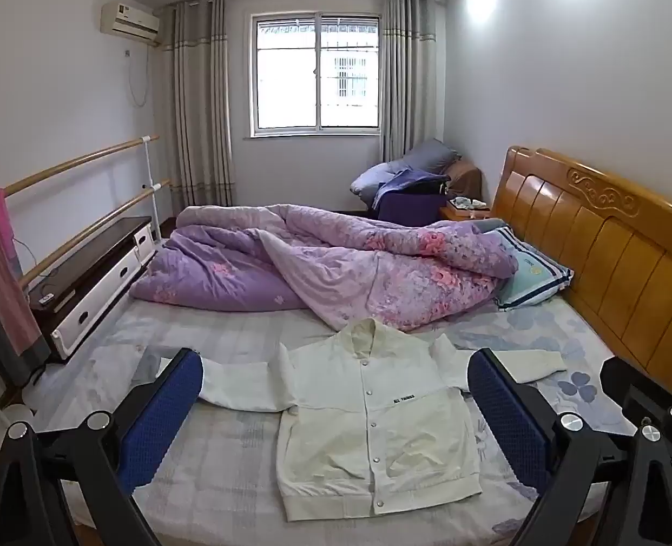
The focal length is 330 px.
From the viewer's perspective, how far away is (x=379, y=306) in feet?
3.983

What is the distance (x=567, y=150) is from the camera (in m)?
1.404

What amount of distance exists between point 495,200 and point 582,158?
76.4cm

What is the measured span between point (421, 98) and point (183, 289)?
10.232ft

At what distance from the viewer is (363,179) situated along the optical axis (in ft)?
10.046

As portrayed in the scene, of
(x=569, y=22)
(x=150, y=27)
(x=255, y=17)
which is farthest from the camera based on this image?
(x=255, y=17)

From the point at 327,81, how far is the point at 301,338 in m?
3.127

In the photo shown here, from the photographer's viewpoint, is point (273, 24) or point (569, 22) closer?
point (569, 22)

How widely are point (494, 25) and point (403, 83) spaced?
4.354 feet

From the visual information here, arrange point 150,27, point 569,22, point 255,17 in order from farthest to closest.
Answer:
point 255,17, point 150,27, point 569,22

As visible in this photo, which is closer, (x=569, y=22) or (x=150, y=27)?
(x=569, y=22)

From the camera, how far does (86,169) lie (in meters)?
2.033

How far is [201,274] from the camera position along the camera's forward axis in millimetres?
1351

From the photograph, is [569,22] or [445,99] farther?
[445,99]

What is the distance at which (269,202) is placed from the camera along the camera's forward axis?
362.6 cm

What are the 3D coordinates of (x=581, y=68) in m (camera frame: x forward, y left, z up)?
(1.107, -1.272, 1.032)

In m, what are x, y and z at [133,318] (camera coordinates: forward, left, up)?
(1.169, 0.828, -0.197)

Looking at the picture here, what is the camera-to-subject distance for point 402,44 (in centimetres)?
283.9

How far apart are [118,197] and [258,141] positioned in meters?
1.615

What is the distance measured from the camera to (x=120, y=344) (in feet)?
3.357

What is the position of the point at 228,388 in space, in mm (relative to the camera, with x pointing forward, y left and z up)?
(929, 325, -354)

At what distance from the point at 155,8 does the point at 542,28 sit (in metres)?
3.752

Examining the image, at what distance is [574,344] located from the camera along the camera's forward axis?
1.024m
